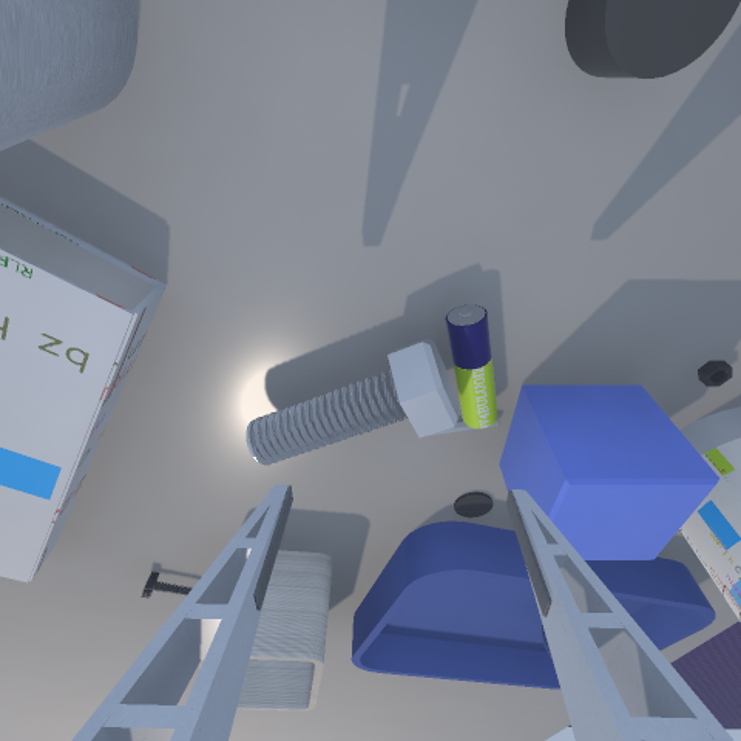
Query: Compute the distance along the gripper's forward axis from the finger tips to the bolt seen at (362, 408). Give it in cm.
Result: 3.3 centimetres.
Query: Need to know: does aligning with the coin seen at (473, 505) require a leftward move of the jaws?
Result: No.
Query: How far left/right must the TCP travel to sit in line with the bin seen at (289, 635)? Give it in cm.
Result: 5.5 centimetres left.
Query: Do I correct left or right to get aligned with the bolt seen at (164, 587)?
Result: Left.
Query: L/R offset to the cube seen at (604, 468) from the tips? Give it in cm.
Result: 6.7 centimetres right.
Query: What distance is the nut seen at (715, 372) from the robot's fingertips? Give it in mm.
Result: 145 millimetres.
